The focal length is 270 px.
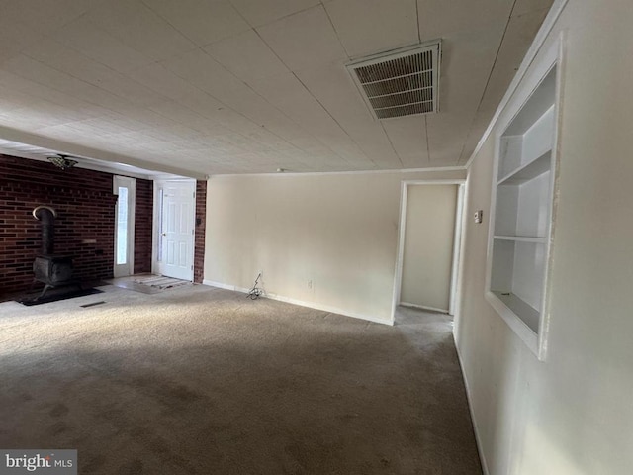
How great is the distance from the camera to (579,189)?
33.5 inches

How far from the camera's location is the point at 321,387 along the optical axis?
94.5 inches

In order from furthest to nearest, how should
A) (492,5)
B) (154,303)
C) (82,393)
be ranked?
(154,303)
(82,393)
(492,5)

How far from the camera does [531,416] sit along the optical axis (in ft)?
3.55

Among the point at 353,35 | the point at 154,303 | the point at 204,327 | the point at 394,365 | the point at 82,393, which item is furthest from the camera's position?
the point at 154,303

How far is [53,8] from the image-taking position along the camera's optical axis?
120 cm

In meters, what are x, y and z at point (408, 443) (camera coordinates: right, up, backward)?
(0.61, -1.37, -1.81)

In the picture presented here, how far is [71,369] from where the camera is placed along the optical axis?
2.43 metres

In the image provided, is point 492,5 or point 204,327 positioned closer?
point 492,5

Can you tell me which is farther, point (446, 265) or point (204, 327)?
point (446, 265)

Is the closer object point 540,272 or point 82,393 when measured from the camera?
point 540,272

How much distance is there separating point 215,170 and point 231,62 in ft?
12.7

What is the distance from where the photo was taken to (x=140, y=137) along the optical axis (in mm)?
3076

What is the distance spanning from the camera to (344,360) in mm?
2900

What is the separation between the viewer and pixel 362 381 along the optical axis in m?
2.53

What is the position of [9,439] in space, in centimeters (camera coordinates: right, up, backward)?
(-185, -122, -164)

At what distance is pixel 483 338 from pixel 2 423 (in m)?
3.29

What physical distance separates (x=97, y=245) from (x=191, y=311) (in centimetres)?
301

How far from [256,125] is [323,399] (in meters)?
2.45

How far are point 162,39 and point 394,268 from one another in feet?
11.8

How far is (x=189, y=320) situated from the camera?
3.78 m

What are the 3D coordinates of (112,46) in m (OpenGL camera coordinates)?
(-1.08, 1.01, -1.44)

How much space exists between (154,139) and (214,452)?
3.10 m
